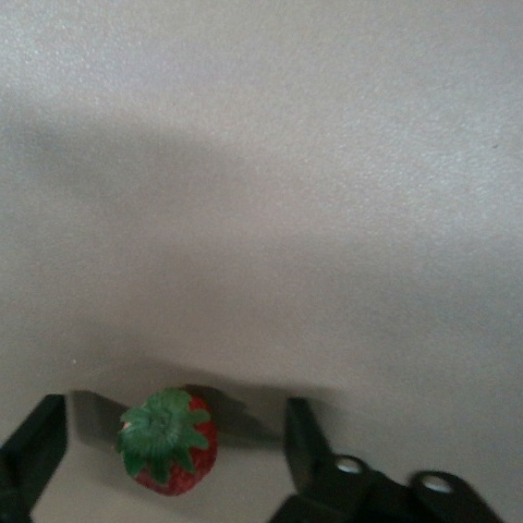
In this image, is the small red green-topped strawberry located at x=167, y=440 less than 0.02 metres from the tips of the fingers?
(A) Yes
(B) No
B
